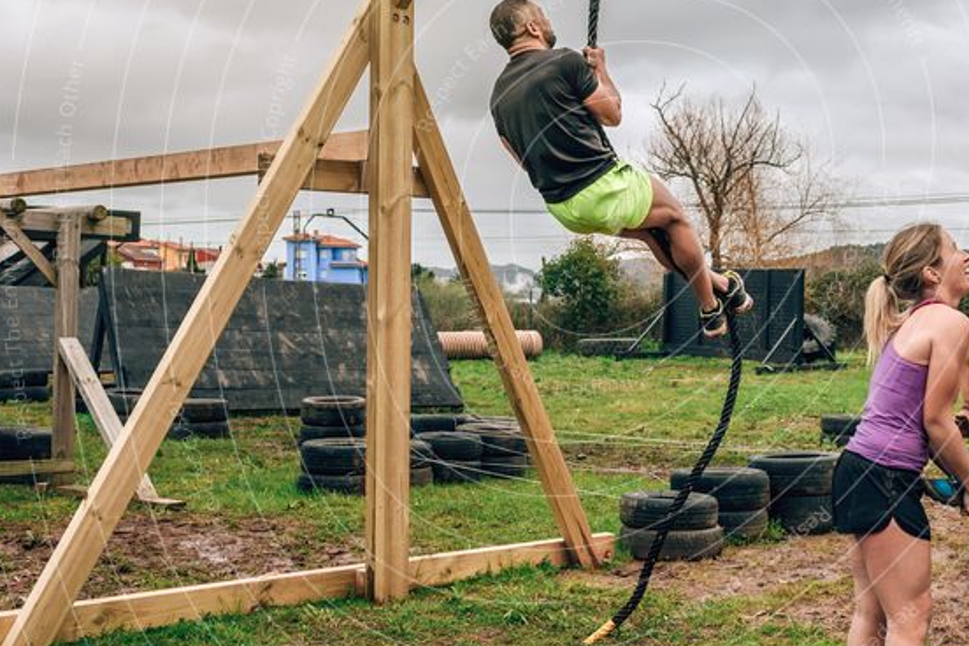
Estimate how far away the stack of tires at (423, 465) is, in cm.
905.5
